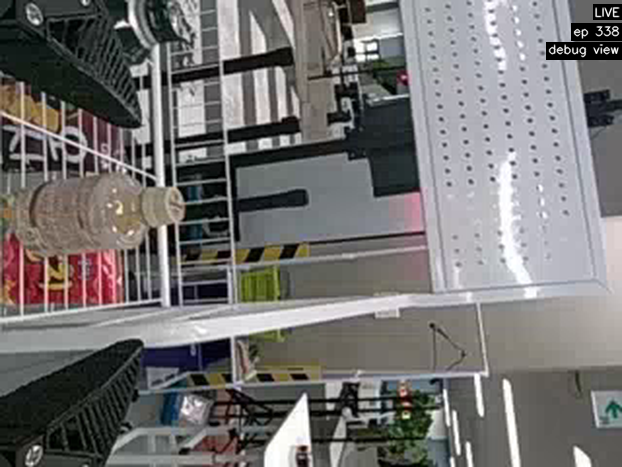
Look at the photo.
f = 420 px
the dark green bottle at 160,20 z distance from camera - 0.355 m
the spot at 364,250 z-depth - 2.123 m
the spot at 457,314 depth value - 1.896 m
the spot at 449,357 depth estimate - 1.866 m
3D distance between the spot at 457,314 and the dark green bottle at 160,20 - 1.815 m
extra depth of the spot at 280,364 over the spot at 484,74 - 1.530 m
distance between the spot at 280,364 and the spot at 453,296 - 1.697 m
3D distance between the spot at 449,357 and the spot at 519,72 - 1.583 m
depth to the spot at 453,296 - 0.482 m
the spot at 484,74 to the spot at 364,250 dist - 1.628 m
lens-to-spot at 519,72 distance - 0.515 m
